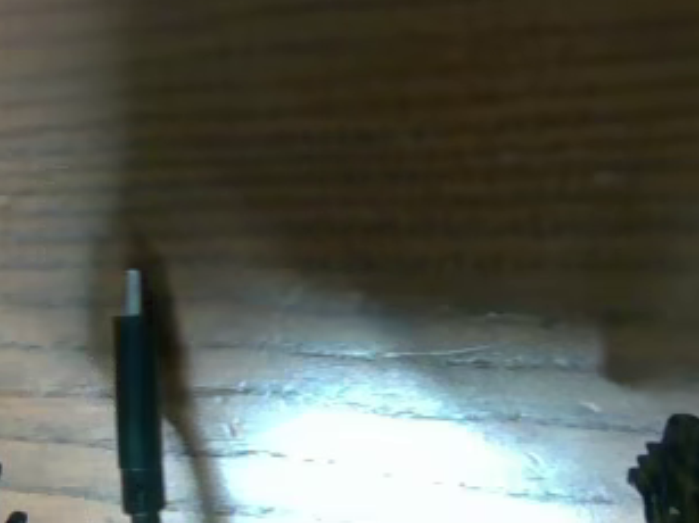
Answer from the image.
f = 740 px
the charger plug at (133, 403) z distance from camera: 113 millimetres
point (584, 98) compared to point (85, 451), nearer: point (584, 98)
depth to point (461, 185): 108 millimetres
sensor-to-point (215, 496) distance: 126 millimetres
point (10, 169) camera depth: 115 millimetres
